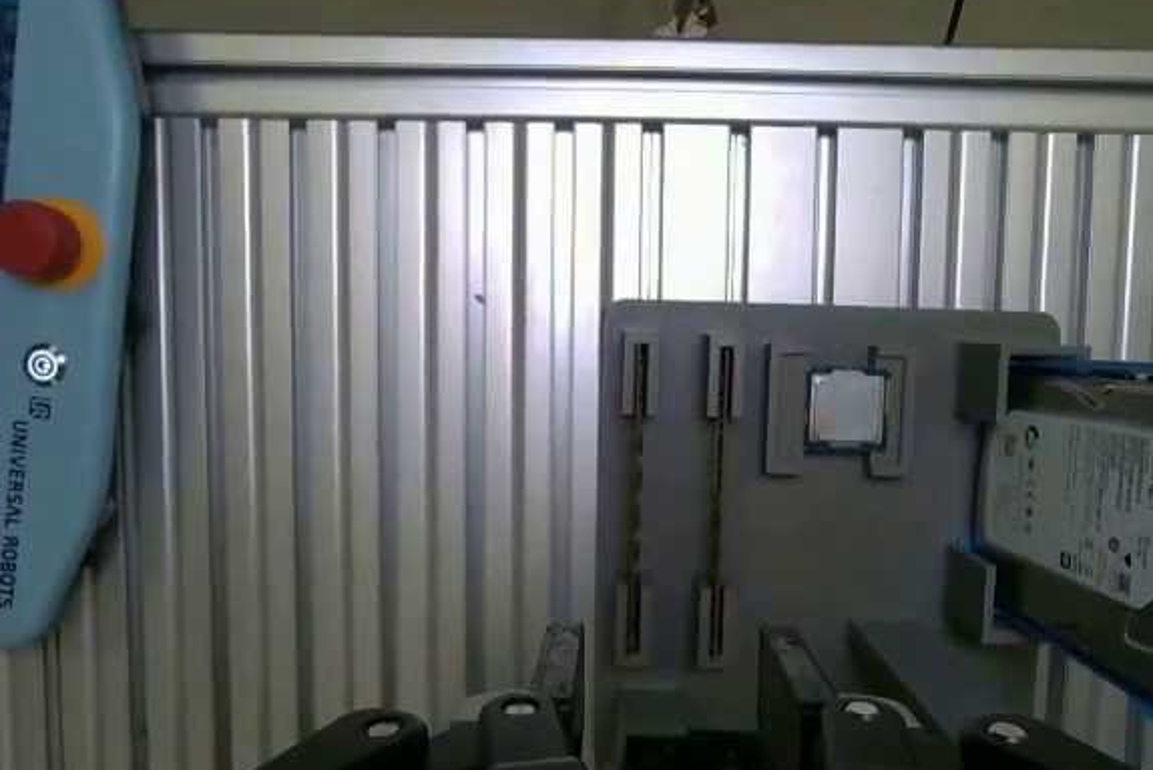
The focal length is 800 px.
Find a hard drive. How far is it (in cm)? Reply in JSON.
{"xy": [1117, 477], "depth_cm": 26.4}
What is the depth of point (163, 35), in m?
0.35
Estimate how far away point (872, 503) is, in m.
0.36
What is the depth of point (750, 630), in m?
0.36
